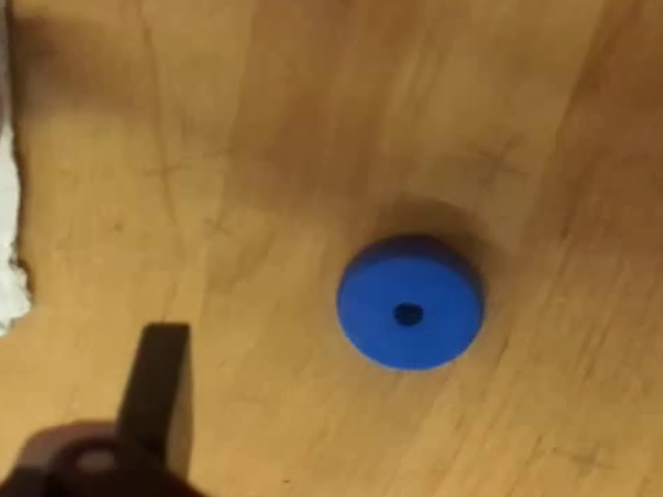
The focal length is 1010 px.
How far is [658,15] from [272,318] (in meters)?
0.124

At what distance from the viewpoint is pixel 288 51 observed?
9.35 inches

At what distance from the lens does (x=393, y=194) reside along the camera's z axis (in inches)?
10.04

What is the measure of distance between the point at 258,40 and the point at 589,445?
0.148m

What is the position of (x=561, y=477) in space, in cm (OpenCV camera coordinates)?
(6.6, 6.6, 29.7)

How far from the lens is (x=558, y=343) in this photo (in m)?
0.274

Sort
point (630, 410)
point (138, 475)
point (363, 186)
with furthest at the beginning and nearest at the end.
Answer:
point (630, 410)
point (363, 186)
point (138, 475)

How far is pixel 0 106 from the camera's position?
0.700 ft

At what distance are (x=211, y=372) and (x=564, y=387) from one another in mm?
98

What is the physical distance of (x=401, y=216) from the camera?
258mm

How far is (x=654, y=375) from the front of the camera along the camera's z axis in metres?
0.276

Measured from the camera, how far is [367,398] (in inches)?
11.39

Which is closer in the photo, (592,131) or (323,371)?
(592,131)

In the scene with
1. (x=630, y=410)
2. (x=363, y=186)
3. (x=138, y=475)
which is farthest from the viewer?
(x=630, y=410)

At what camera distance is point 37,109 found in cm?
25.2

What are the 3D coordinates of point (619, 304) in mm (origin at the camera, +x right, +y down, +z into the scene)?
(74, 14, 266)

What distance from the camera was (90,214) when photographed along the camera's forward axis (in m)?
0.266

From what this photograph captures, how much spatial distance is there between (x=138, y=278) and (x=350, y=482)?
0.091m

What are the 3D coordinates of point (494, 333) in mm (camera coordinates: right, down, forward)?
(43, 23, 274)

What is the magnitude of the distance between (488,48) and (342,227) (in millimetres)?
59

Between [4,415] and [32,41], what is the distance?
0.124 metres

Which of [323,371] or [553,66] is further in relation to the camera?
[323,371]

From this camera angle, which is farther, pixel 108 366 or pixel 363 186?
pixel 108 366
